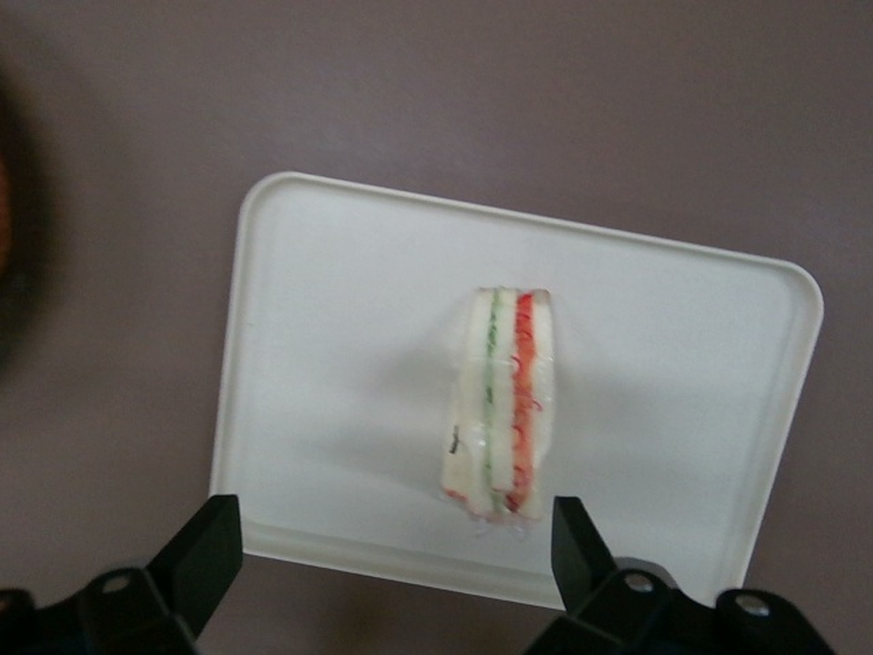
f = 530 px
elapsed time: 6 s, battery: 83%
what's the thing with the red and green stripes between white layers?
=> it looks like a sandwich in clear wrap.
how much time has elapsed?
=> 6 seconds have elapsed.
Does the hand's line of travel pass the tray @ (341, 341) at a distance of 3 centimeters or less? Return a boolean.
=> False
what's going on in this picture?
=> a wrapped sandwich is sitting on a white tray on a brownish surface, with two black gripper fingers at the bottom edge.
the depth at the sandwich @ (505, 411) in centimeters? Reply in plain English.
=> From the look of it, the sandwich @ (505, 411) is 29.6 centimeters from the camera.
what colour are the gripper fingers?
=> they're black.
